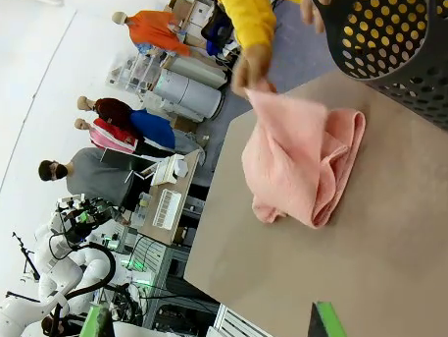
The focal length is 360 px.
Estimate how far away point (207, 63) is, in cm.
386.4
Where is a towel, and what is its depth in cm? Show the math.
Position in the image: (300, 161)
Opposite edges: (291, 216), (307, 100)
Size in pixels = sqrt((307 - 291)**2 + (216 - 100)**2) = 117 px
Actual size ~ 21.8 cm
Distance = focal length * actual size / size in pixels = 360 * 21.8 / 117 = 67.1 cm
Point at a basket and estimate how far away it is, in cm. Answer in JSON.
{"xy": [432, 41], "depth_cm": 23.1}
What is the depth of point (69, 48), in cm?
370.7
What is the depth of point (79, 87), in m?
3.798
